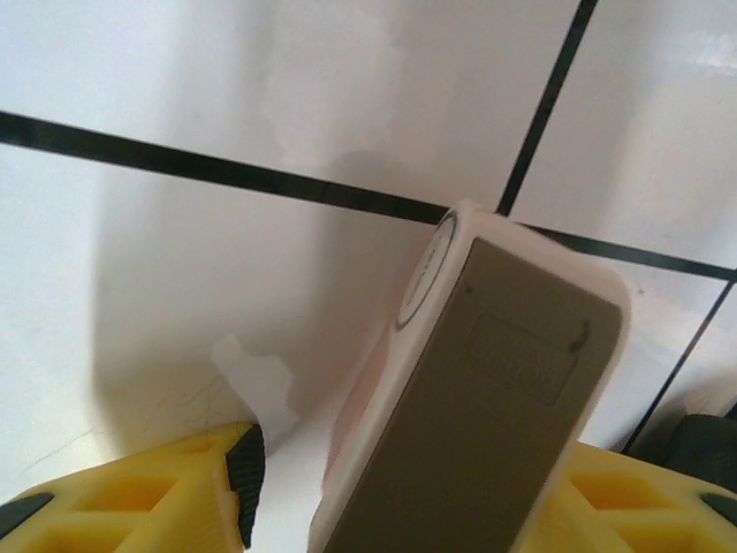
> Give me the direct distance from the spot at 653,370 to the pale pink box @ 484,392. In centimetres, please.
approx. 12 cm
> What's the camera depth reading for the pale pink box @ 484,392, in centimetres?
approx. 6 cm
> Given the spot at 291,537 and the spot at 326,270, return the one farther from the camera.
the spot at 291,537
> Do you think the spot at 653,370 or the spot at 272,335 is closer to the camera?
the spot at 272,335
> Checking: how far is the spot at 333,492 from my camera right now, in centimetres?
approx. 7 cm
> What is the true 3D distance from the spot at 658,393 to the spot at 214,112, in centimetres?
approx. 16 cm
